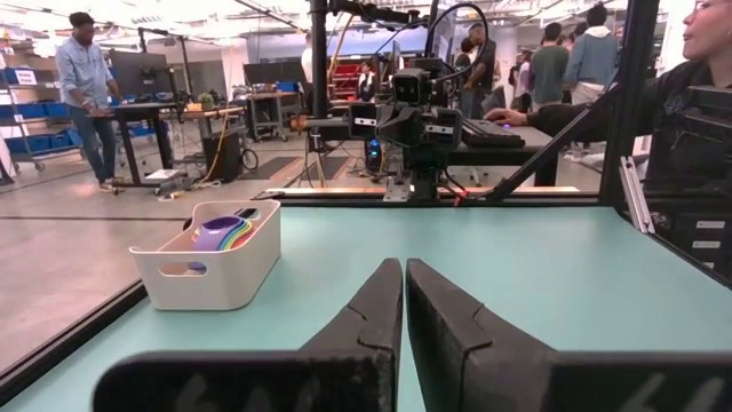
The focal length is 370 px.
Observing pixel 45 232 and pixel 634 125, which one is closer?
pixel 634 125

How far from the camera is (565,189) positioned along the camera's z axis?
0.832 metres

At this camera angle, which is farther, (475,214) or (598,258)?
(475,214)

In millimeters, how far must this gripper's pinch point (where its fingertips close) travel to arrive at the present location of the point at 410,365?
274

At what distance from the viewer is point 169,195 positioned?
4.267 m

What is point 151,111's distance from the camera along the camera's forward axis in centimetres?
434.6

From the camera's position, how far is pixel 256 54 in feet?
17.507

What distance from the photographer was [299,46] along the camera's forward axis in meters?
5.382

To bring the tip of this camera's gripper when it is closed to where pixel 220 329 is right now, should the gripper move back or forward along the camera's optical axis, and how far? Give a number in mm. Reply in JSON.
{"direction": "forward", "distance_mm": 317}

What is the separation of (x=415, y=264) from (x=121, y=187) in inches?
213.82

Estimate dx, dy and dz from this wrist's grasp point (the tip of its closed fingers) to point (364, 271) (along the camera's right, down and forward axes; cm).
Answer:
(-1.8, 7.0, 42.8)

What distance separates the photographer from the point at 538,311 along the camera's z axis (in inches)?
16.80

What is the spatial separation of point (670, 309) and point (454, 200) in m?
0.431

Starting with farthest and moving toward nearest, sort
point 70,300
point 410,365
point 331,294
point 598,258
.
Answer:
point 70,300 → point 598,258 → point 331,294 → point 410,365

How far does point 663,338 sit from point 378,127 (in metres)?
0.418

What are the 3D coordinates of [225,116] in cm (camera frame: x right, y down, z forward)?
(-189.9, -124.2, 488.5)

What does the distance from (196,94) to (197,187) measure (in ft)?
4.586

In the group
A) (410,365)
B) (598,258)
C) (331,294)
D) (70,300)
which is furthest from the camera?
(70,300)

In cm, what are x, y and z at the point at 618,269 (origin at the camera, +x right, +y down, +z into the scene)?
(34.7, 8.3, 51.2)

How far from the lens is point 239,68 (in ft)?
17.456

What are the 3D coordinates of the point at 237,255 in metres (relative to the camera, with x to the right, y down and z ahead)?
(-0.157, 0.054, 0.439)

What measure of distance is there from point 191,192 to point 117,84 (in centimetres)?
138.6

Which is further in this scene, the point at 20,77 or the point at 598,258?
the point at 20,77

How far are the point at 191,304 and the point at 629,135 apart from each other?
31.25 inches

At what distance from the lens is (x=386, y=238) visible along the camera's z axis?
0.647m

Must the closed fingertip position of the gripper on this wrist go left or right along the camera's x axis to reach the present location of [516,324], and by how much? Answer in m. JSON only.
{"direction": "right", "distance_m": 0.151}

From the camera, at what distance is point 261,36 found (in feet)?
17.226
